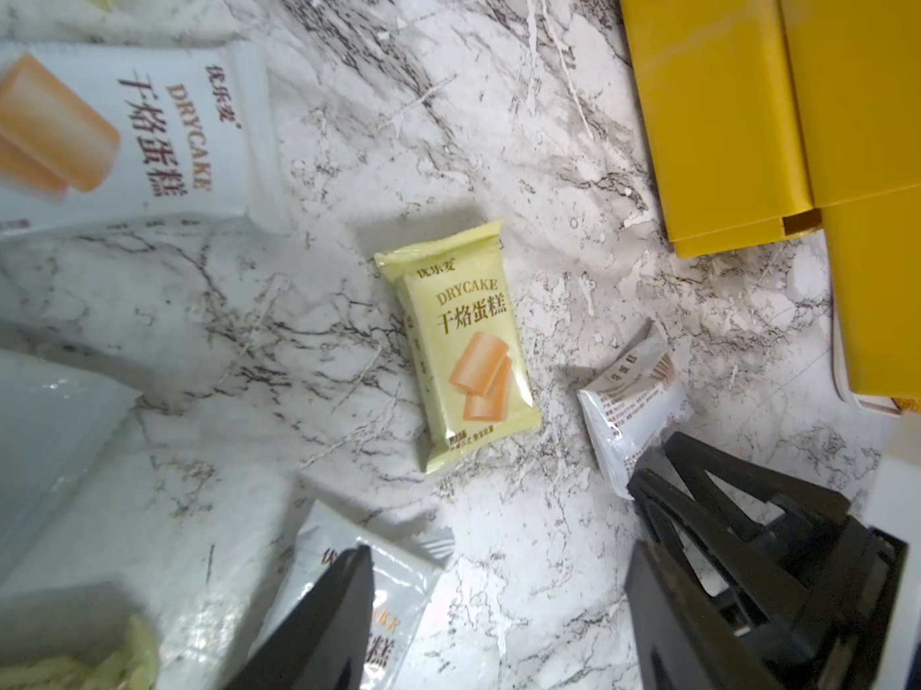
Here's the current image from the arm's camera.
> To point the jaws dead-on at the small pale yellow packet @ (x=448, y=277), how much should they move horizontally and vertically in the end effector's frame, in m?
left 0.017; up 0.028
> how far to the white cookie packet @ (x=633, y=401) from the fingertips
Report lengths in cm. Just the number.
13.0
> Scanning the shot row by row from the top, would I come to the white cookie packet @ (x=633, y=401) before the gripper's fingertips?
yes
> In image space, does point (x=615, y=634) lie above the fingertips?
no
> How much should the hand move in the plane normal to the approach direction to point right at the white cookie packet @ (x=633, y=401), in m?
right 0.064; down 0.039
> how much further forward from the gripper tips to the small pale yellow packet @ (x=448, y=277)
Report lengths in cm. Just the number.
8.5
